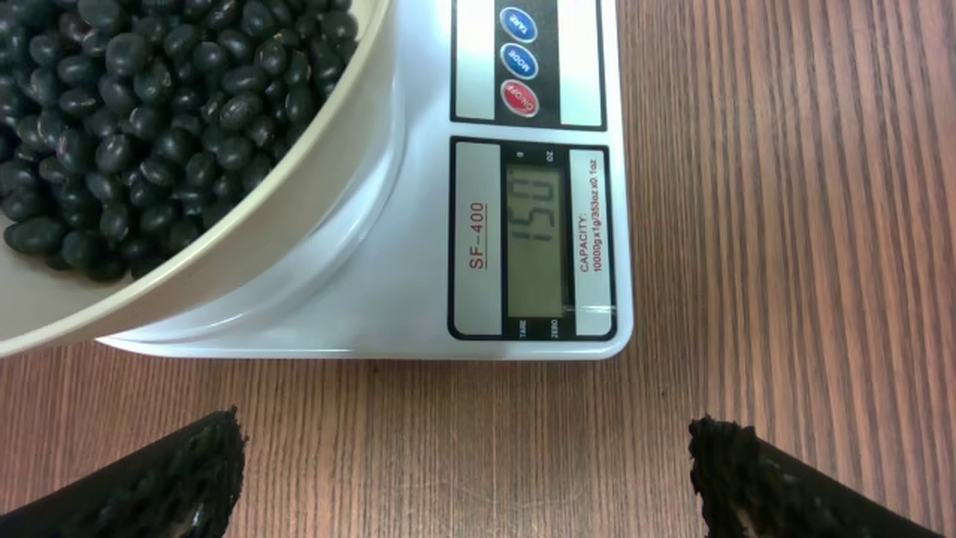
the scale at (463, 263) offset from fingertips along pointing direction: 7 cm
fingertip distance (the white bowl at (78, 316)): 7 cm
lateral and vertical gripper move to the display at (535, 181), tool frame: 2 cm to the right and 3 cm up
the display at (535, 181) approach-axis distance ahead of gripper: 9 cm
